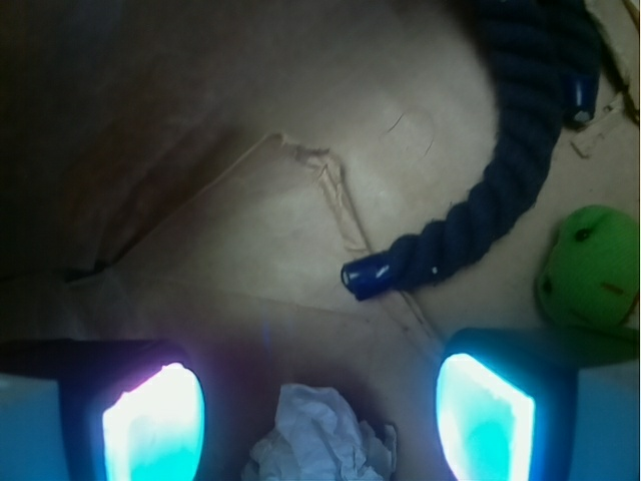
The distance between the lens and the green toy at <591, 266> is eight centimetres.
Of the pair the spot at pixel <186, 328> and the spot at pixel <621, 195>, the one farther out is the spot at pixel <186, 328>.
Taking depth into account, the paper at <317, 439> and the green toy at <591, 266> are nine centimetres apart.
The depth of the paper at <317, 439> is nine centimetres.
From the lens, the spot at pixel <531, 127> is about ten centimetres away.
